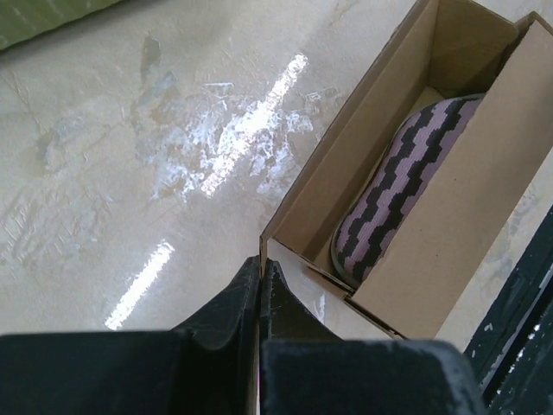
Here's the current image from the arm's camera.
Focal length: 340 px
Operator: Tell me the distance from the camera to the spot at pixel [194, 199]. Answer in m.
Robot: 0.244
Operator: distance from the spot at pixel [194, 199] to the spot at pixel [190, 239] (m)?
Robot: 0.030
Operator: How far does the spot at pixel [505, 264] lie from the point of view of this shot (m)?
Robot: 0.274
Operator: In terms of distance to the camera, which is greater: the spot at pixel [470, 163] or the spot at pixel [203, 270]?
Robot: spot at pixel [203, 270]
